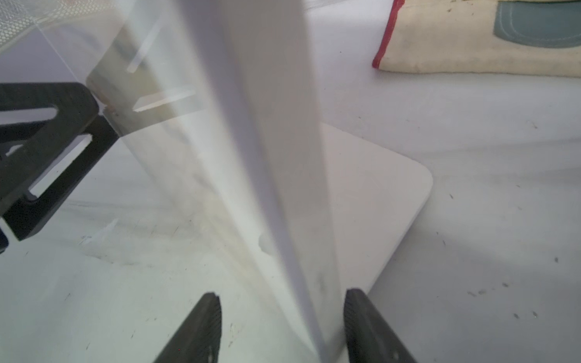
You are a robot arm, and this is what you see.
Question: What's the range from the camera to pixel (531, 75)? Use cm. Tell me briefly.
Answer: It's about 18.6 cm away.

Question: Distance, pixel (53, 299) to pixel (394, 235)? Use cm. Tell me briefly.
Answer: About 27.9 cm apart.

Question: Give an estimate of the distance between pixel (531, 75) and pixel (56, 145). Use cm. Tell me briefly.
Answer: Straight line: 28.8 cm.

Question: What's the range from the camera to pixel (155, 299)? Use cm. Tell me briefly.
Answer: Depth: 19.5 cm.

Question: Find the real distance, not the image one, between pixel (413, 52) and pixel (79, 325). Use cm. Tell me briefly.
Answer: About 33.9 cm, straight-line.

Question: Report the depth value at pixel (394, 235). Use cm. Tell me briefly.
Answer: Estimated at 16.2 cm.

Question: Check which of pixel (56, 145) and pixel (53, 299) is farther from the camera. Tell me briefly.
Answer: Looks like pixel (53, 299).

